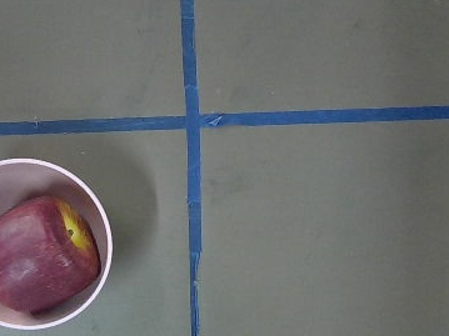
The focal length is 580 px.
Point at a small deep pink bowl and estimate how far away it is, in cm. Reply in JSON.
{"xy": [1, 184], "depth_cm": 42.7}
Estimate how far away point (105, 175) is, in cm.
44.3
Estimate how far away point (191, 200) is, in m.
0.445
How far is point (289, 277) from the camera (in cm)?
45.2
